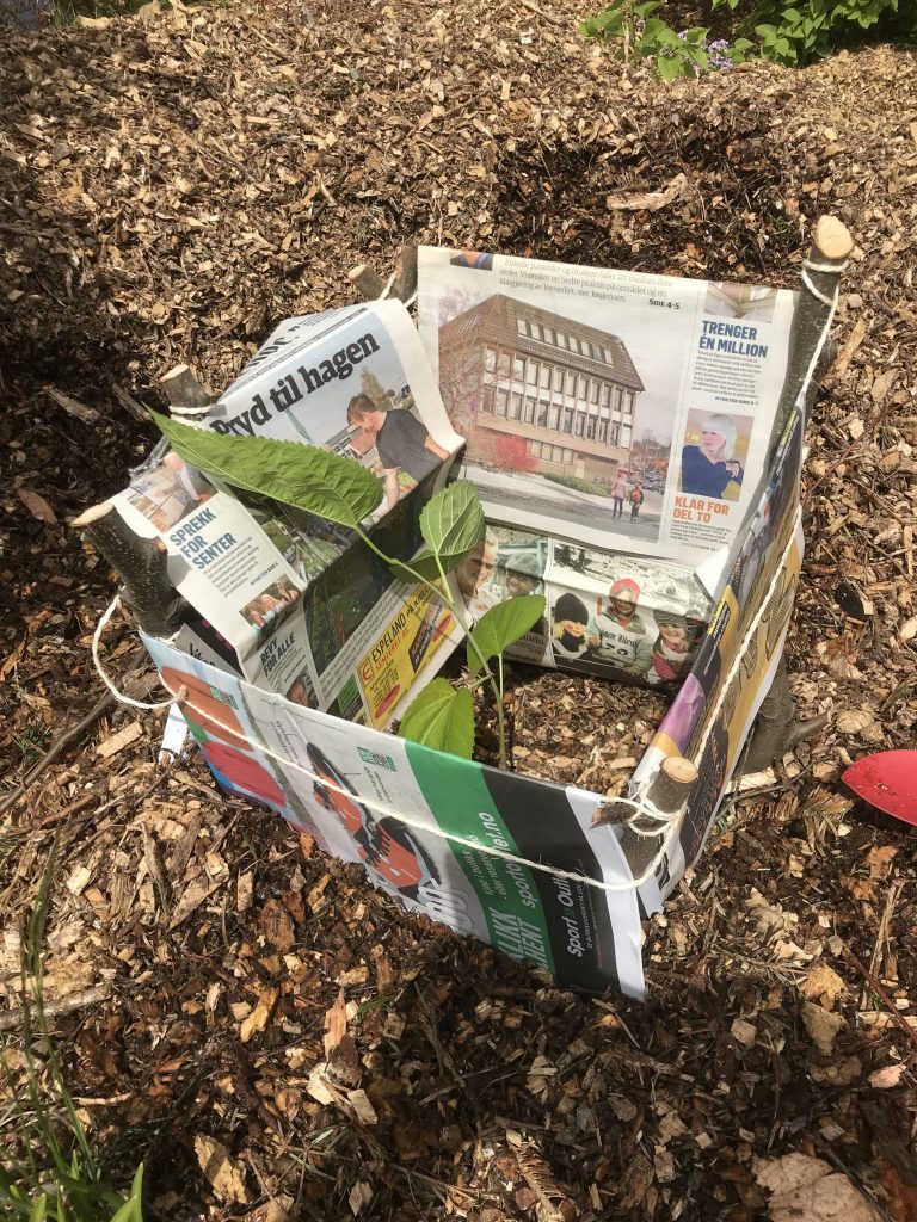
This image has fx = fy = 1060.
I want to know how far the folded newspaper near 297,557 is from the camera. Say it as you would aloud. Answer: sixty-nine centimetres
I want to know how far the wooden stake near 813,312 is from the camera. Say it as you would aloud. Answer: sixty-seven centimetres
I want to know how far the newspaper page near 733,660 is from the camera. Say it as you would aloud. Answer: sixty-five centimetres
What does the folded newspaper near 297,557 measure across? Say it as you would aloud. Answer: twenty-seven centimetres
